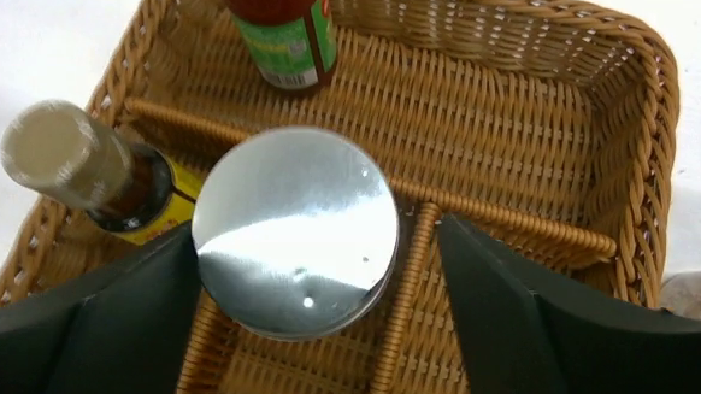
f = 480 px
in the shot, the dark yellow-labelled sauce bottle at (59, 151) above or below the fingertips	above
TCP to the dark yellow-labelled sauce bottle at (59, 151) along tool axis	12 millimetres
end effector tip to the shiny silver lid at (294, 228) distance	22 millimetres
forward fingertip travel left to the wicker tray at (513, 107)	134 millimetres
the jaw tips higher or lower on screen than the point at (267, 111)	lower
